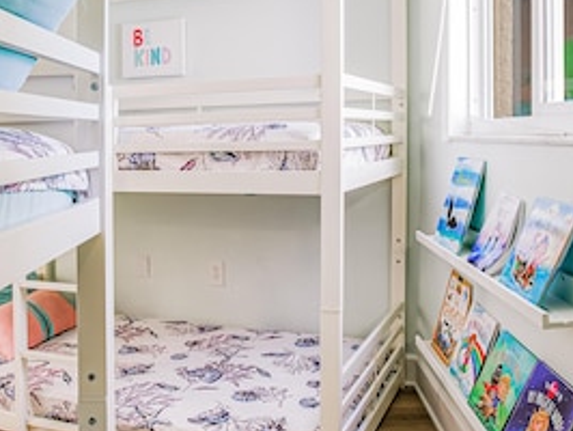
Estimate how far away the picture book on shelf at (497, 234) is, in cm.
152.0
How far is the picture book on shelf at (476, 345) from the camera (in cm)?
163.2
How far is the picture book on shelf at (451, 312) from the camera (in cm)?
185.8
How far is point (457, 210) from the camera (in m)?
1.828
